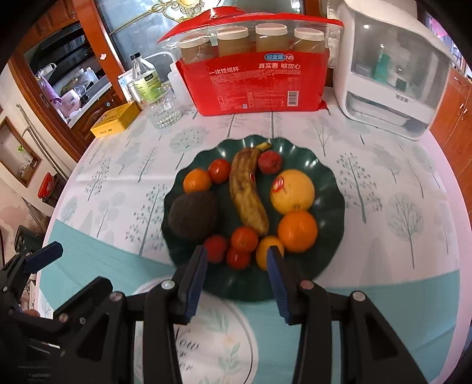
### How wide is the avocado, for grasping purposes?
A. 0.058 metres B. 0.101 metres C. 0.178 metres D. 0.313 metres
A.

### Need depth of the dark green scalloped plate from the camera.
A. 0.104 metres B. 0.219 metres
B.

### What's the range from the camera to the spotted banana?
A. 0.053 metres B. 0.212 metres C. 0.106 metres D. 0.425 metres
B.

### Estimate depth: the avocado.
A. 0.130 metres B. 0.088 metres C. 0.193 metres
C.

